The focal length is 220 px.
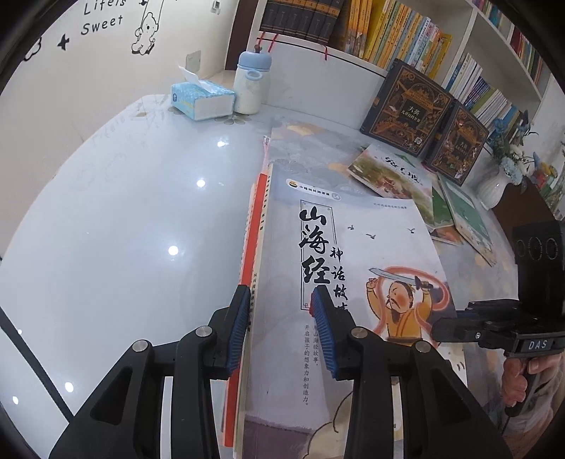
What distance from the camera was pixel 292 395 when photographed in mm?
93

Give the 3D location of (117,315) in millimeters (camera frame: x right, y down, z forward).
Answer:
(-135, 67, 133)

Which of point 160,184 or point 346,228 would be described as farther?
point 160,184

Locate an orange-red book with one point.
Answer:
(247, 282)

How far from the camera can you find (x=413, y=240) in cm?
17.5

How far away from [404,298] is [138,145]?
0.399 metres

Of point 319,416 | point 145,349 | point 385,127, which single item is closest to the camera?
point 145,349

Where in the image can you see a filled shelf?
(388, 31)

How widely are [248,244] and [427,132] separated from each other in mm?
613

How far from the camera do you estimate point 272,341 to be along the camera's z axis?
11.0 cm

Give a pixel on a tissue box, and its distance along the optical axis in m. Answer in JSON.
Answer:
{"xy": [201, 99], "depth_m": 0.315}

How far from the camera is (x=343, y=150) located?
38.9 centimetres

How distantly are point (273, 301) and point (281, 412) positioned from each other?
6.6cm

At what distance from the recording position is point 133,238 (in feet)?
0.587

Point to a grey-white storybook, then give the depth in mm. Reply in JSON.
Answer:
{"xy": [353, 247], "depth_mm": 165}

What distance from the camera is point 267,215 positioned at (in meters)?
0.158

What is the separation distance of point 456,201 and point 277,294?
1.766 feet

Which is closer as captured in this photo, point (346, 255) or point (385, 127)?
point (346, 255)

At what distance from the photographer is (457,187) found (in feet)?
1.625

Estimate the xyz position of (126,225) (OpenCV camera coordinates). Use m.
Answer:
(-0.162, -0.011, 0.186)

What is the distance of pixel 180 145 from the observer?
0.288 m
